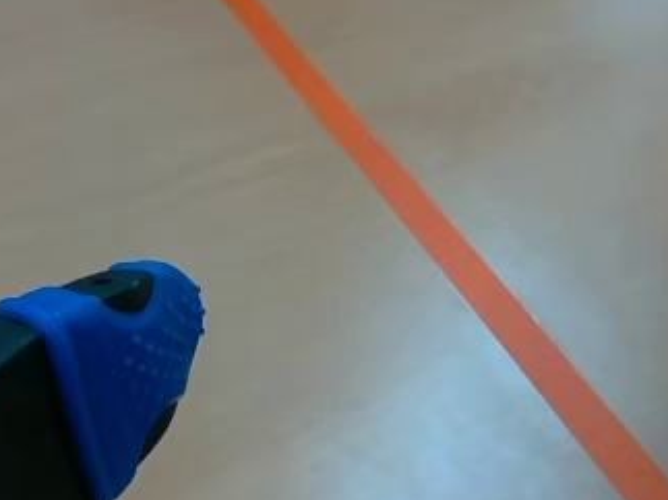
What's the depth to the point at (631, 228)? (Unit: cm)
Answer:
About 36.7 cm
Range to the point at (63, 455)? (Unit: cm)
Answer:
About 9.4 cm
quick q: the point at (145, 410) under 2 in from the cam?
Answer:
No
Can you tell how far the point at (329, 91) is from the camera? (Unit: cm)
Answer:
About 44.8 cm
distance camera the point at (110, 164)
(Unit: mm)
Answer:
About 417 mm
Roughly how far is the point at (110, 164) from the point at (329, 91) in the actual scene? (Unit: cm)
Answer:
About 11.9 cm
